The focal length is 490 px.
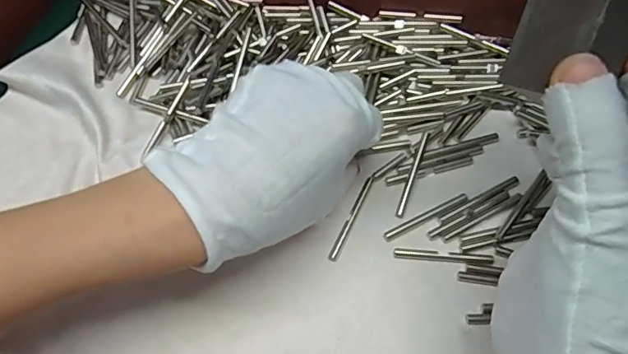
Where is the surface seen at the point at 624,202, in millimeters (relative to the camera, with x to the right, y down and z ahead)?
(92, 8, 145)

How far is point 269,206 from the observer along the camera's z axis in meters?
0.21

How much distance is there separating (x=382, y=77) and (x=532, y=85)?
5.86 inches

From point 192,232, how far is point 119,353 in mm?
104

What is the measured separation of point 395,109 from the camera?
0.997 feet

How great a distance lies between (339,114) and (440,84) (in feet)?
0.38

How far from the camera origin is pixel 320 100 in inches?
8.71

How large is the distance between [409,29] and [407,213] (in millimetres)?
126

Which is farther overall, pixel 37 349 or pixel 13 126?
pixel 13 126

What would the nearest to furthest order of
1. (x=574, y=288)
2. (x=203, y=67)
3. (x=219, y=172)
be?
(x=574, y=288)
(x=219, y=172)
(x=203, y=67)

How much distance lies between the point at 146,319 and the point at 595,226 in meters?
0.21

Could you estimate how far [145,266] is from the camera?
192 mm

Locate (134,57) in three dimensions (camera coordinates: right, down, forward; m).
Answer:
(-0.122, -0.081, 0.331)

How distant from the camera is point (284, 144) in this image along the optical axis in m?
0.21

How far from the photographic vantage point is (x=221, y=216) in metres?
0.20

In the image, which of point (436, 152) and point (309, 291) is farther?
point (436, 152)

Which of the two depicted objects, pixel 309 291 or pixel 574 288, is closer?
pixel 574 288

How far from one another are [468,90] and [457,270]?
0.11m

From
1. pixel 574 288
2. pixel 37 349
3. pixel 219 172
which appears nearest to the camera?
pixel 574 288

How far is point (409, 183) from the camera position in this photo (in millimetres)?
286

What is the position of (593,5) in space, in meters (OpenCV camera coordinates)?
(0.088, -0.054, 0.154)

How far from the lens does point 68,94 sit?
311 millimetres

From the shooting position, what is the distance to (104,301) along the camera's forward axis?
0.858ft
